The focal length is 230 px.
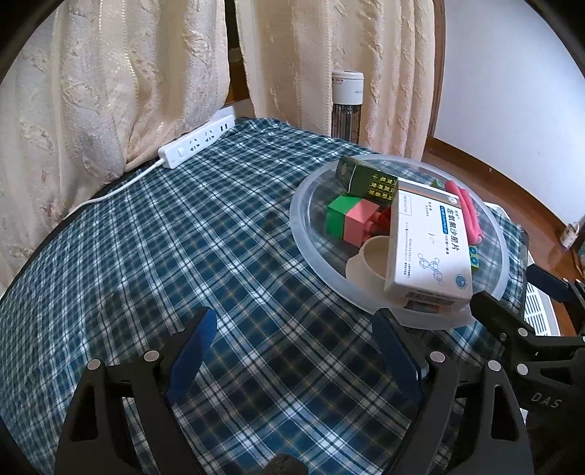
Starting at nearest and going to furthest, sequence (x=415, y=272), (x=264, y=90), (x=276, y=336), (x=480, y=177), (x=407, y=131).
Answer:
(x=415, y=272), (x=276, y=336), (x=264, y=90), (x=407, y=131), (x=480, y=177)

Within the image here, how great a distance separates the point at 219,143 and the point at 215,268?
32.8 cm

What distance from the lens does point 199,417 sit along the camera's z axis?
0.114 metres

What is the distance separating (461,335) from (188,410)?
21.5 cm

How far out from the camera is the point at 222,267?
0.202 metres

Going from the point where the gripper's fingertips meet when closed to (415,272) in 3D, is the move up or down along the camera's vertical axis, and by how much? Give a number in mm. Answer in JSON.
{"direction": "up", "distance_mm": 19}

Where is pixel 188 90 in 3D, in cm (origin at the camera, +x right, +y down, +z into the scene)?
(-18.2, -27.3, 28.8)

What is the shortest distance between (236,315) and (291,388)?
7.2 centimetres

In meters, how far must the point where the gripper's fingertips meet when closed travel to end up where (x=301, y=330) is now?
0.037

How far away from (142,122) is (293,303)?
1.584 ft

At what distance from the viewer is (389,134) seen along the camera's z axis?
1.008 meters

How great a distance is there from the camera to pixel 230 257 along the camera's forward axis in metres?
0.210

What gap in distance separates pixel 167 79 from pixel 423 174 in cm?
51.1

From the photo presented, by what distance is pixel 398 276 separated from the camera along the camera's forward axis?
127 mm

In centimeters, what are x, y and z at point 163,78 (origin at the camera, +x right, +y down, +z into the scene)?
(-27.2, -35.5, 31.3)

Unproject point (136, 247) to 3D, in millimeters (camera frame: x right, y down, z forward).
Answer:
(-193, 0, 228)

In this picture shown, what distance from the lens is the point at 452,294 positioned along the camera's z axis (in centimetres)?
11.7

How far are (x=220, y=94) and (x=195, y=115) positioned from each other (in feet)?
0.242

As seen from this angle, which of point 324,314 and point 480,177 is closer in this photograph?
point 324,314

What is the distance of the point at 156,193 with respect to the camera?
0.307m

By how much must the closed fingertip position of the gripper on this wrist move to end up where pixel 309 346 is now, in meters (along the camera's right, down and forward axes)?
(0.012, 0.034, 0.017)

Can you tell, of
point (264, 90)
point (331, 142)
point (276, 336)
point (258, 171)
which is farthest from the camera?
point (264, 90)

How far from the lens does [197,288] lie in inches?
7.36

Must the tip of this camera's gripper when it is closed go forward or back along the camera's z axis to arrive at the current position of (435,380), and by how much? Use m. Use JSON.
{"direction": "back", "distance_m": 0.076}

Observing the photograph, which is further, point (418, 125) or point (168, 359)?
point (418, 125)

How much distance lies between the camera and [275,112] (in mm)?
540
